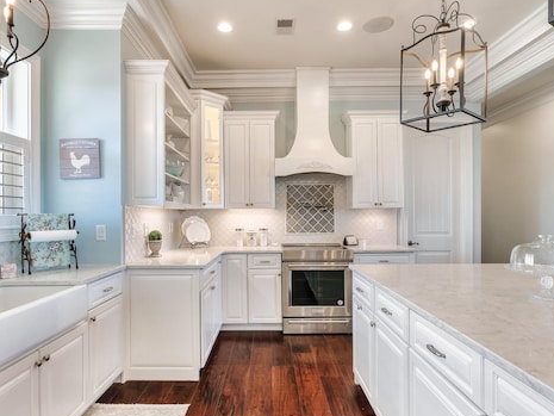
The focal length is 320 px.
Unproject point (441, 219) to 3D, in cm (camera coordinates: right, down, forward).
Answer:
(213, 17, 428)

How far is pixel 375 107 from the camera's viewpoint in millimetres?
4316

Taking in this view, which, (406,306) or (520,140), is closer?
(406,306)

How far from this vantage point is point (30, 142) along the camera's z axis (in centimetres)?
232

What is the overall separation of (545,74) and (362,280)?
3.85m

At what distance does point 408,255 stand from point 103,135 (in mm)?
3277

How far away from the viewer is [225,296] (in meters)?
3.54

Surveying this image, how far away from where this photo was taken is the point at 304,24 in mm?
3141

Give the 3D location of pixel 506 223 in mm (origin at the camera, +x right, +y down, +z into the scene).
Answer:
(3740, 267, 5392)

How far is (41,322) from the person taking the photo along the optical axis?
4.58ft

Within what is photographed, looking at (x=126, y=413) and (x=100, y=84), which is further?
(x=100, y=84)

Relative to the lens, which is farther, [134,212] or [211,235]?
[211,235]

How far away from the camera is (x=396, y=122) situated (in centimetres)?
399

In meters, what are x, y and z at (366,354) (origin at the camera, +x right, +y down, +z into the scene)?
(0.58, 0.96, 2.08)

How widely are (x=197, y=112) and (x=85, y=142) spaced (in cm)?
147

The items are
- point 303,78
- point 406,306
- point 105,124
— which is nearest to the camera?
point 406,306

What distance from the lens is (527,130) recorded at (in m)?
5.00

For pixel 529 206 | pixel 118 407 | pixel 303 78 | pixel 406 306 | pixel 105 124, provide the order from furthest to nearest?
pixel 529 206, pixel 303 78, pixel 105 124, pixel 118 407, pixel 406 306

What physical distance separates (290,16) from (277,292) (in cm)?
276

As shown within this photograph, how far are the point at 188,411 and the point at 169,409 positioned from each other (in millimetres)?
135

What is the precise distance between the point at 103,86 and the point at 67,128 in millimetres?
428

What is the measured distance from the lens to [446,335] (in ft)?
3.81

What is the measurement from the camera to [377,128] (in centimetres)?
400
